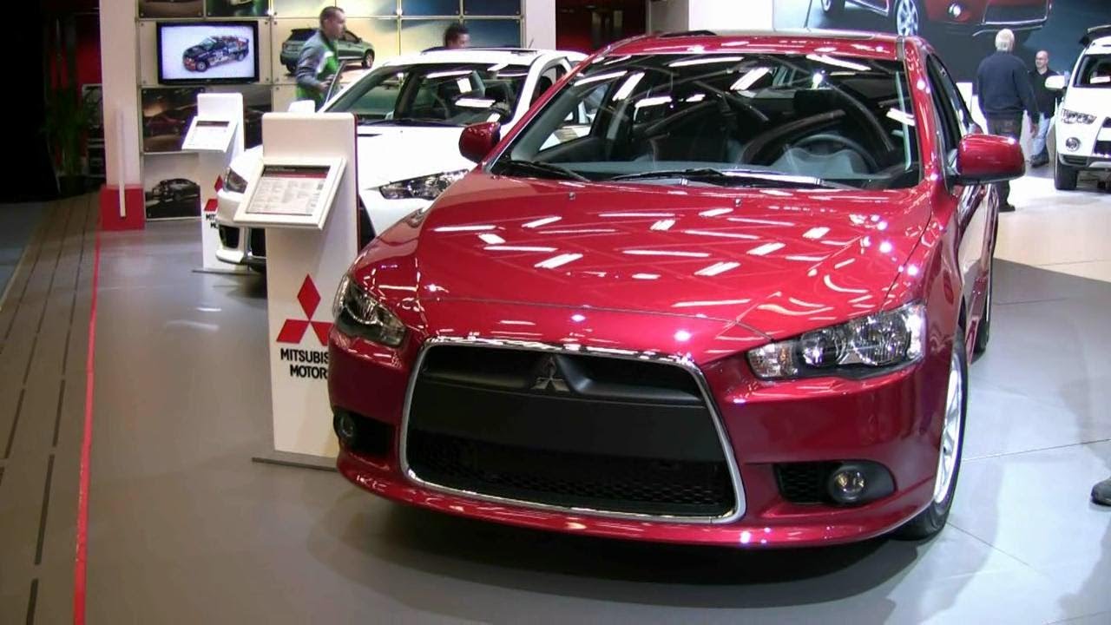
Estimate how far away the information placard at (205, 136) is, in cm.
798.8
